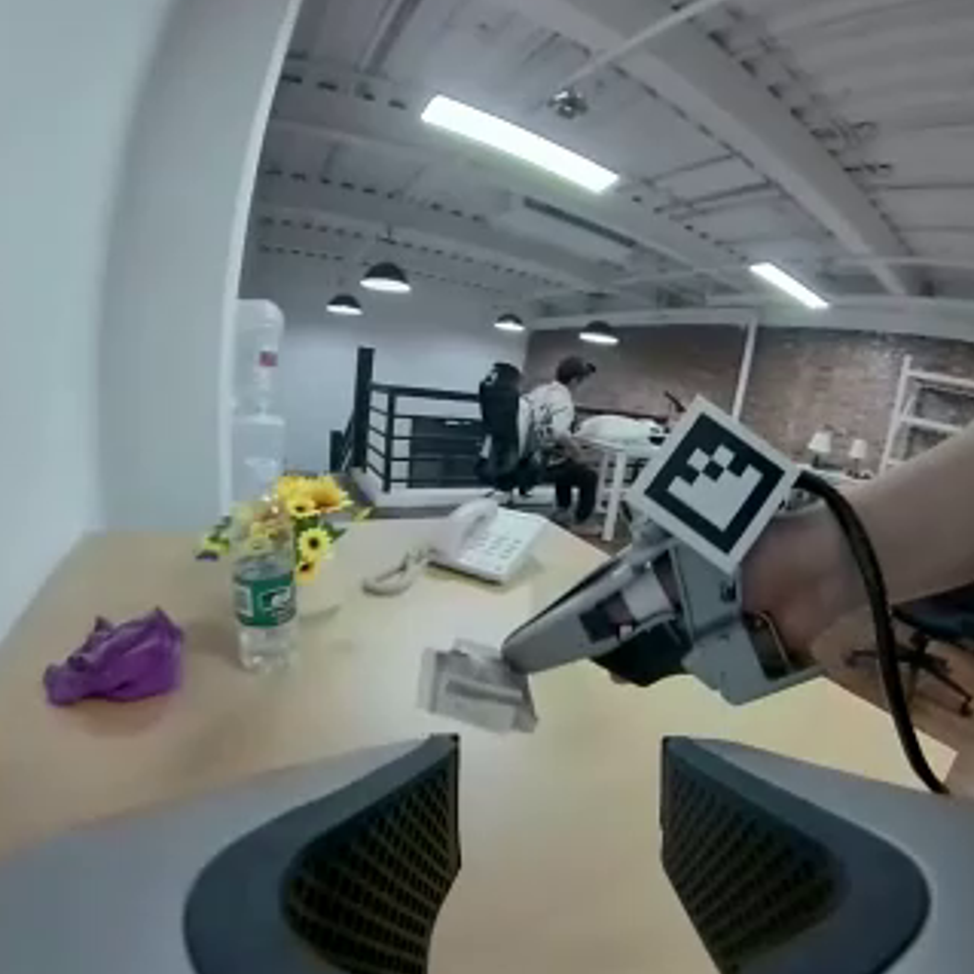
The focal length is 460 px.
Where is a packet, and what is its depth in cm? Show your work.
Pixel: (480, 688)
Endpoints: (423, 670), (532, 701)
Size in pixels = sqrt((532 - 423)**2 + (701 - 670)**2) = 113 px
Actual size ~ 6.7 cm
Depth = focal length * actual size / size in pixels = 460 * 6.7 / 113 = 27.3 cm
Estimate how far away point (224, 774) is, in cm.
30.9
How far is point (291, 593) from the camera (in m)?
0.437
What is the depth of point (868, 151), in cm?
210.4
